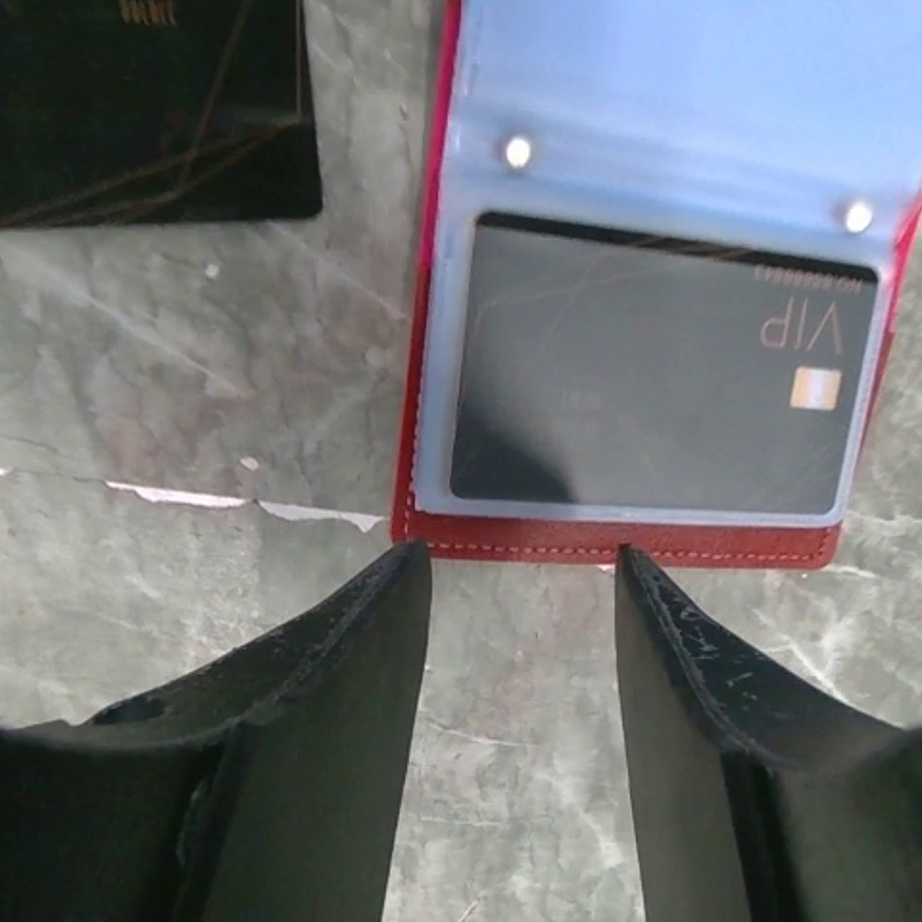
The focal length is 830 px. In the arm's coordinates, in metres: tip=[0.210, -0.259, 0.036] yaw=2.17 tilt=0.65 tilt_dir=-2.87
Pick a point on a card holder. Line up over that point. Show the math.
Card holder: pixel (667, 239)
Where the gripper would land: (502, 527)
Error right in the picture ≈ 0.033 m
Error up in the picture ≈ 0.056 m
Picture right, in the arm's axes = (cos(yaw), sin(yaw)) = (cos(2.17), sin(2.17)) = (-0.564, 0.826)
Picture up, in the arm's axes = (-sin(yaw), cos(yaw)) = (-0.826, -0.564)
Move = error right · picture right + error up · picture up = 0.033 · (-0.564, 0.826) + 0.056 · (-0.826, -0.564) = (-0.065, -0.004) m
Target = tip + move = (0.210, -0.259) + (-0.065, -0.004) = (0.145, -0.263) m
Distance to move = √((-0.065)² + (-0.004)²) = 0.065 m
Lined up already (within 0.02 m)? 0.065 ≥ 0.02, so no
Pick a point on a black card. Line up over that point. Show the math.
Black card: pixel (667, 354)
Where the gripper would land: (502, 527)
Error right in the picture ≈ 0.033 m
Error up in the picture ≈ 0.034 m
Picture right, in the arm's axes = (cos(yaw), sin(yaw)) = (cos(2.17), sin(2.17)) = (-0.564, 0.826)
Picture up, in the arm's axes = (-sin(yaw), cos(yaw)) = (-0.826, -0.564)
Move = error right · picture right + error up · picture up = 0.033 · (-0.564, 0.826) + 0.034 · (-0.826, -0.564) = (-0.047, 0.008) m
Target = tip + move = (0.210, -0.259) + (-0.047, 0.008) = (0.163, -0.251) m
Distance to move = √((-0.047)² + 0.008²) = 0.048 m
Lined up already (within 0.02 m)? 0.048 ≥ 0.02, so no
